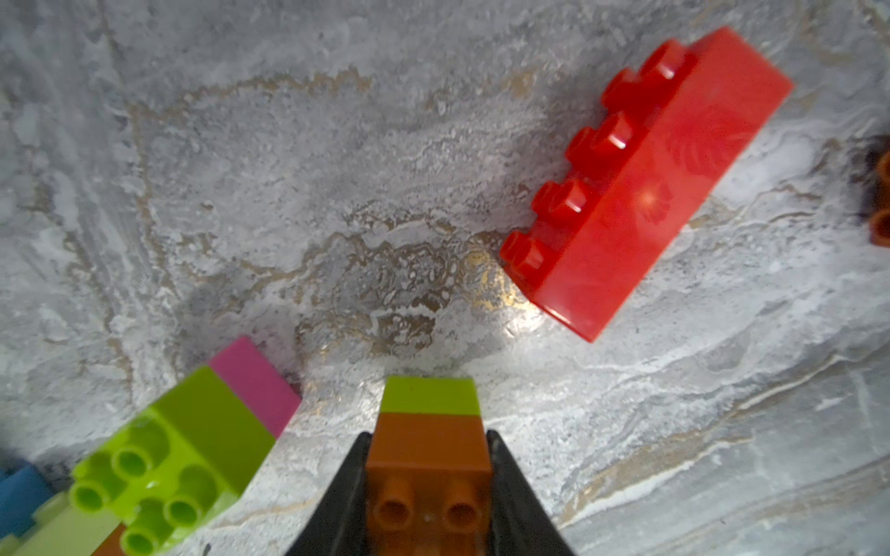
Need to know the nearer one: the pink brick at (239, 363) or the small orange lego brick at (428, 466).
the small orange lego brick

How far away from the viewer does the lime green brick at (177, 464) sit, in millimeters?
approx. 75 mm

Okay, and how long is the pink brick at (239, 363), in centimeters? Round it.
approx. 3 cm

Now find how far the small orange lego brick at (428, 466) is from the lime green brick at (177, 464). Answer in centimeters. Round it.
approx. 6 cm

